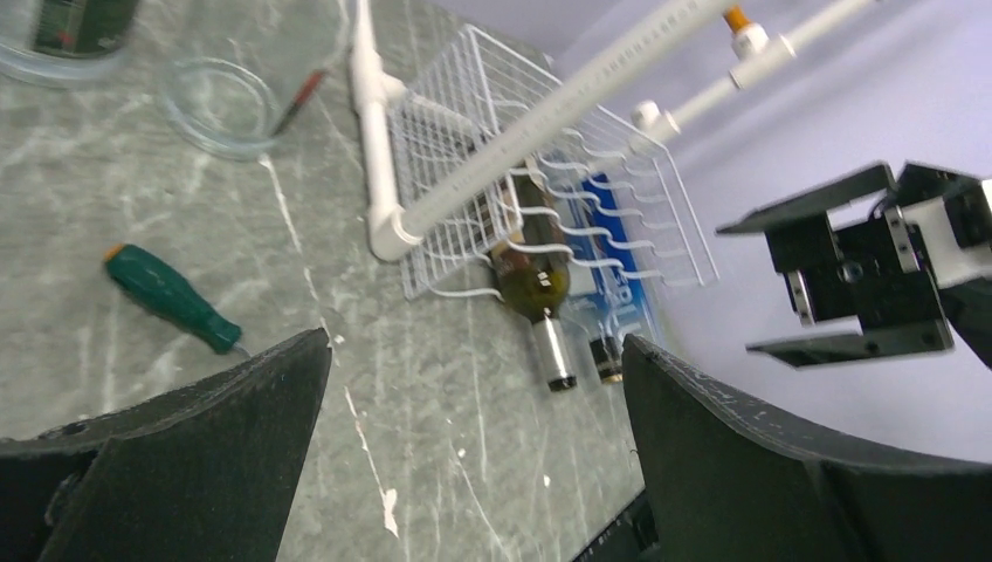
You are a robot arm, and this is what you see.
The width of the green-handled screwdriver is 2.3cm.
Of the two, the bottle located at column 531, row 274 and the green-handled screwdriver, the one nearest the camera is the green-handled screwdriver.
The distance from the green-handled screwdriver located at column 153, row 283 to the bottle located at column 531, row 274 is 31.7cm.
